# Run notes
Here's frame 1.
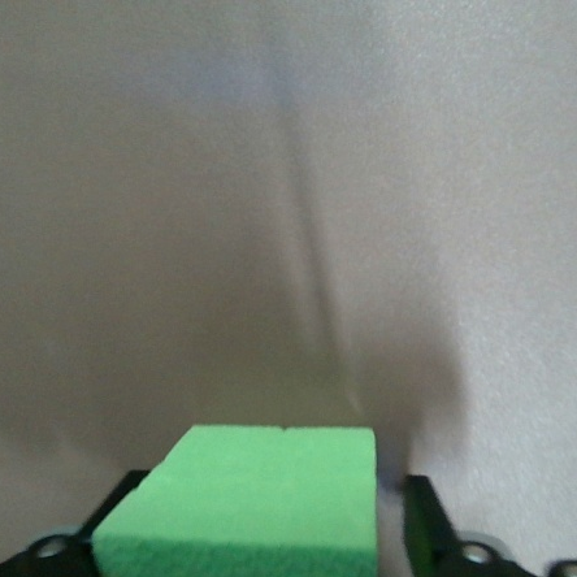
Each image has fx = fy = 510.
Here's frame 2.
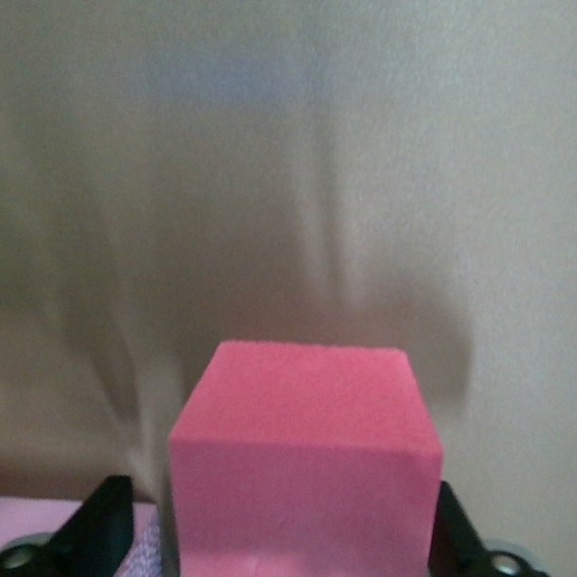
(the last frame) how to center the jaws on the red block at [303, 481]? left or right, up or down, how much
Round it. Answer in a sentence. Jog 1 cm right and 3 cm up.
